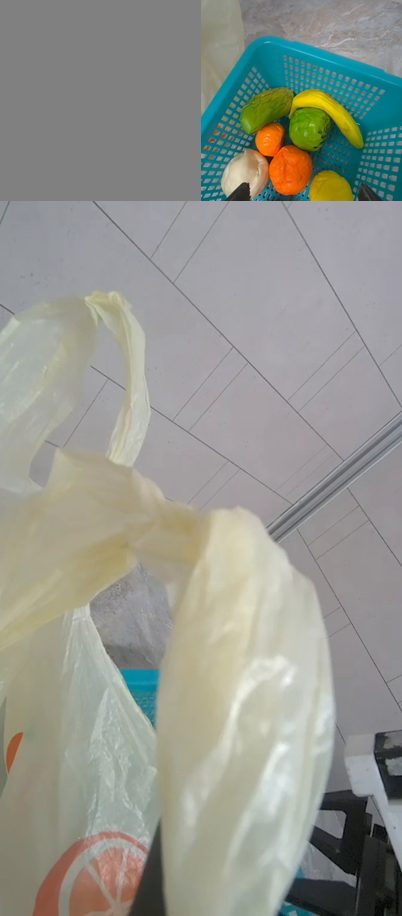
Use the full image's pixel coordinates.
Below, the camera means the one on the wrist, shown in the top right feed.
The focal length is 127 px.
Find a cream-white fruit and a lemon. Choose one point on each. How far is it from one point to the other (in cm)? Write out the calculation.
Cream-white fruit: pixel (245, 171), depth ≈ 18.0 cm
Lemon: pixel (331, 196), depth ≈ 16.8 cm
Gap in the image plane ≈ 12.3 cm
Depth gap = 18.0 - 16.8 = 1.2 cm
Distance = √(gap in the image plane² + depth gap²) = √(12.3² + 1.2²) = 12.4 cm
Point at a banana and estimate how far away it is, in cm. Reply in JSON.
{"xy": [330, 111], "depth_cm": 21.2}
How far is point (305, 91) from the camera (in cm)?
22.6
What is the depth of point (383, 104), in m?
0.196
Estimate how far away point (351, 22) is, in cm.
33.8
